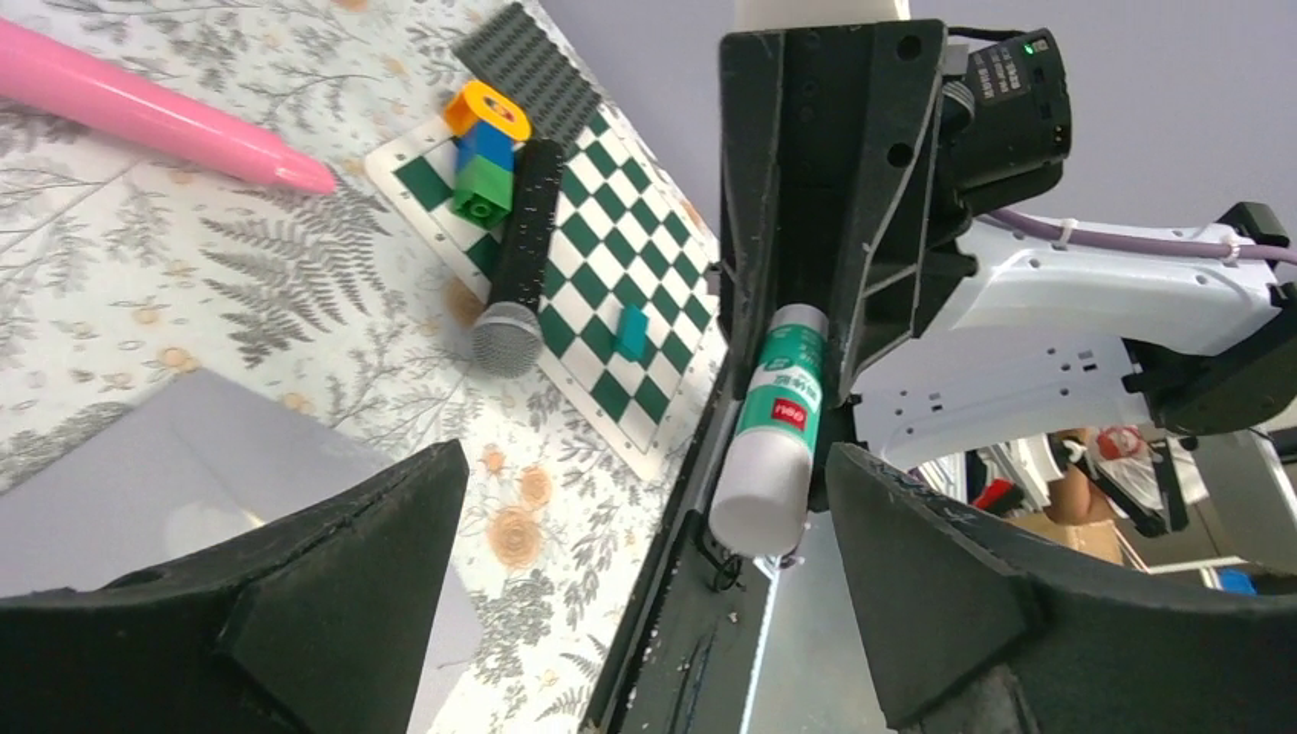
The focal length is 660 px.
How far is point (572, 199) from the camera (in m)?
0.620
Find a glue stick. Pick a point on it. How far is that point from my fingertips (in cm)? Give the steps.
Where the fingertips would meet: at (641, 457), depth ≈ 14.9 cm
Glue stick: at (763, 485), depth ≈ 13.8 cm
Forward = object depth - fingertip depth = 13.8 - 14.9 = -1.1 cm
Right of the fingertips ≈ 2.6 cm
Down from the fingertips ≈ 0.5 cm
Straight-line distance = sqrt(forward^2 + right^2 + down^2) = sqrt((-1.1)^2 + 2.6^2 + 0.5^2) = 2.9 cm
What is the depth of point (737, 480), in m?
0.141
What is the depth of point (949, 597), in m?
0.088
